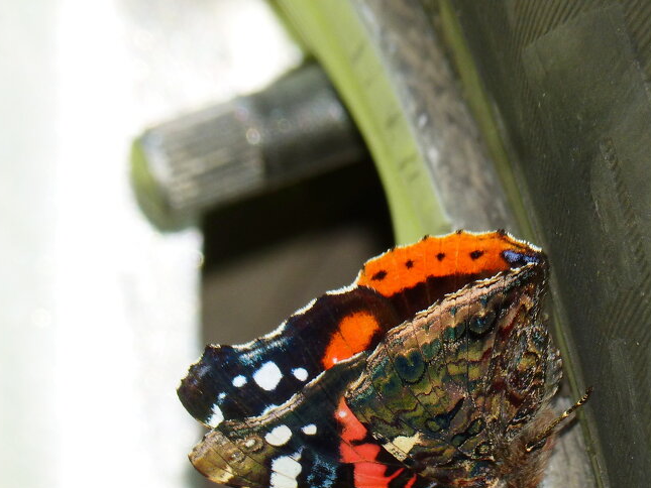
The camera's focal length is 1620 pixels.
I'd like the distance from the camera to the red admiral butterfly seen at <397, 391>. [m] 0.149 m
